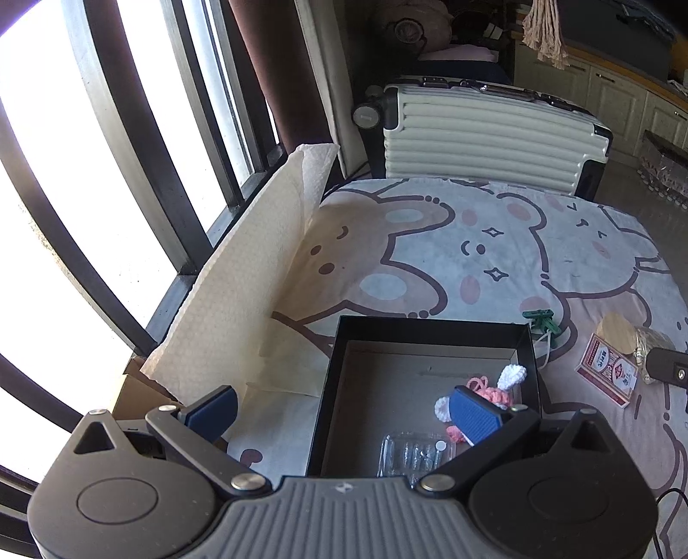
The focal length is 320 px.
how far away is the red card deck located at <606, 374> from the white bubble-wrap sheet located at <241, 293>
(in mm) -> Roughly 425 millimeters.
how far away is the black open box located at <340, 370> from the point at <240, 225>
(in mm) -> Roughly 187 millimeters.
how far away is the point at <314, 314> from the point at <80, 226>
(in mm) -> Roughly 305 millimeters.
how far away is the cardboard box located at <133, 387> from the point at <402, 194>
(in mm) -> Roughly 508 millimeters.
